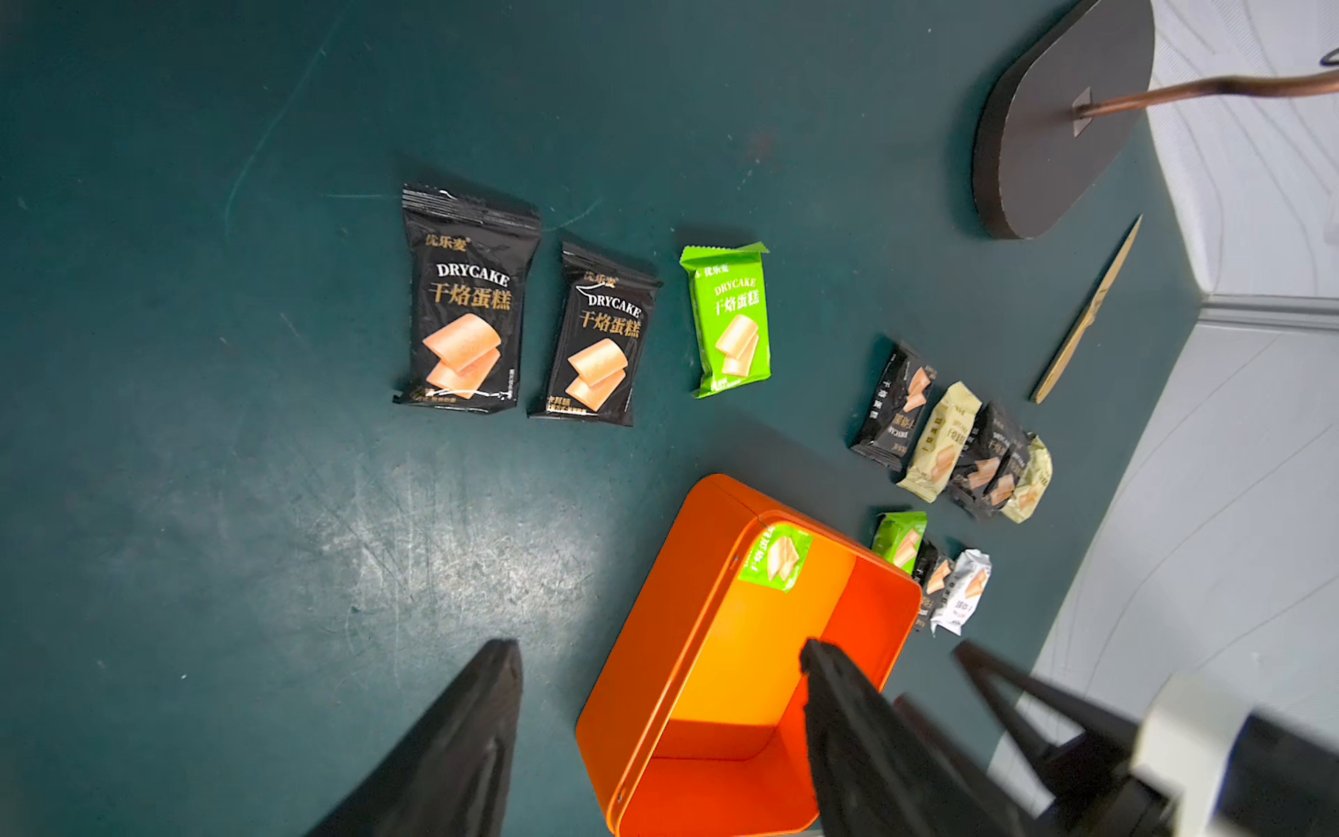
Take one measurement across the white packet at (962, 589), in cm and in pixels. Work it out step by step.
Actual size ~ 7.6 cm
Edges: (946, 629), (979, 551)
Size in the image = sqrt((979 - 946)**2 + (629 - 551)**2) = 85 px
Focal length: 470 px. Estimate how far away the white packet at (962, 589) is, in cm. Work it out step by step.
Distance = focal length * actual size / size in the image = 470 * 7.6 / 85 = 42.0 cm
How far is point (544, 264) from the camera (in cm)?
21.1
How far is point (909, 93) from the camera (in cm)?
28.9
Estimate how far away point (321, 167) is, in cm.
16.7
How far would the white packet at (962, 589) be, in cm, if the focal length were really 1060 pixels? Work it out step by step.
Distance = focal length * actual size / size in the image = 1060 * 7.6 / 85 = 94.8 cm
